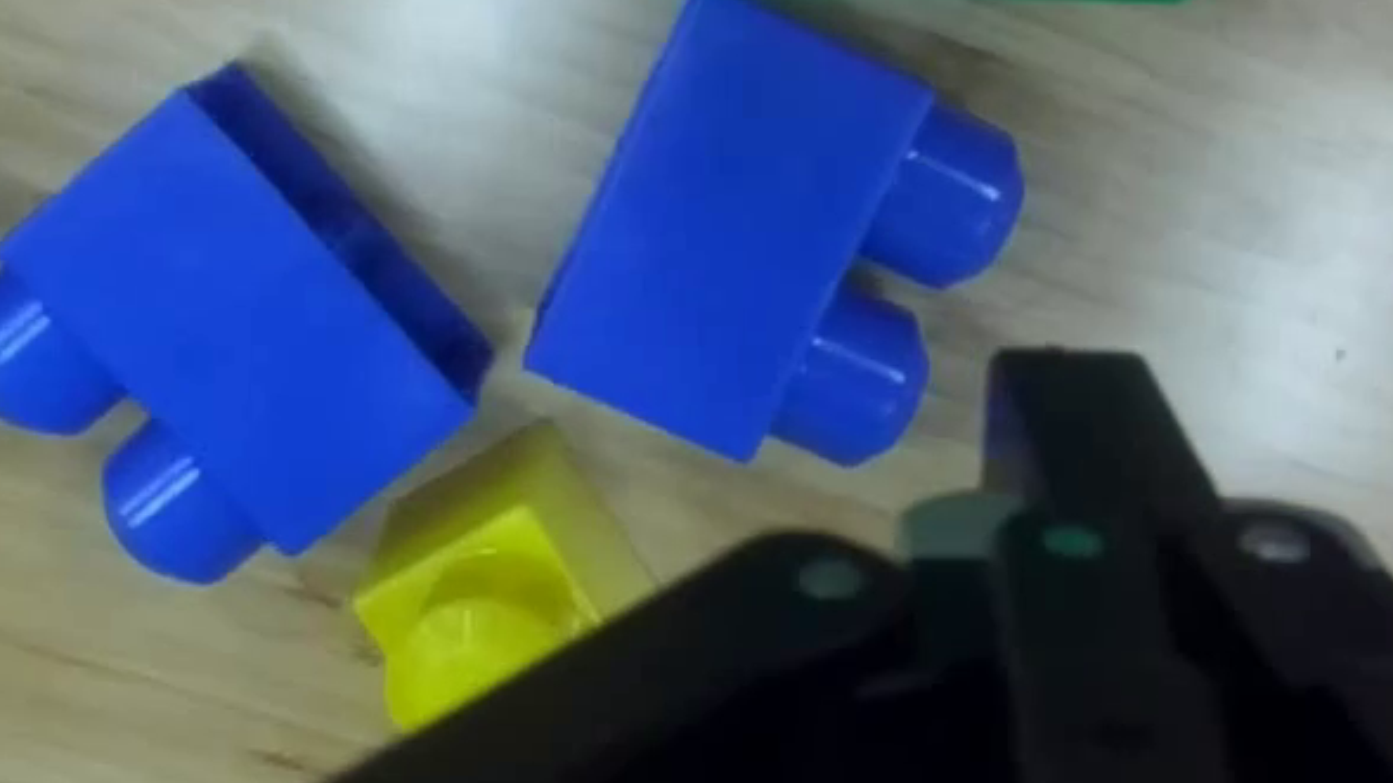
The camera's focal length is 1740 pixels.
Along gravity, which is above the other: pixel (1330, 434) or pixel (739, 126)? Pixel (739, 126).
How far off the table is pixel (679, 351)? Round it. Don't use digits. Four centimetres.
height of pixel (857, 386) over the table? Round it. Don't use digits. Three centimetres.
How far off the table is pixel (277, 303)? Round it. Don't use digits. Three centimetres.
